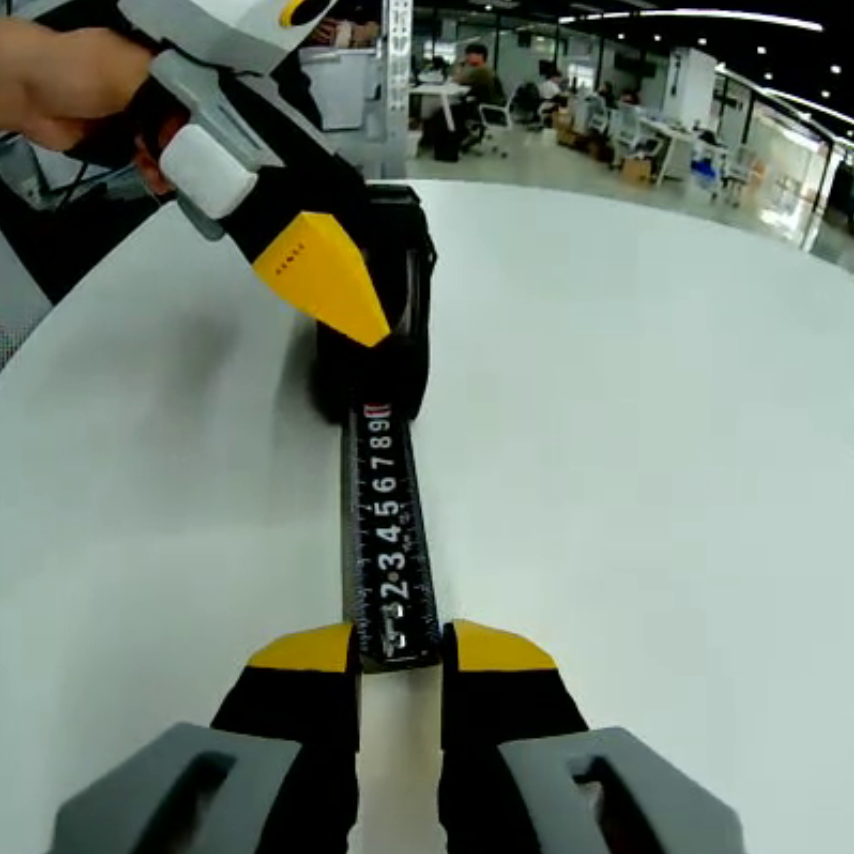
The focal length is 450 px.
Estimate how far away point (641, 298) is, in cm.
30.4
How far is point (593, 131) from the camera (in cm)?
409.5
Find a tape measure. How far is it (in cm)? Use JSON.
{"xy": [390, 598], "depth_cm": 11.6}
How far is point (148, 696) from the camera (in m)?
0.10
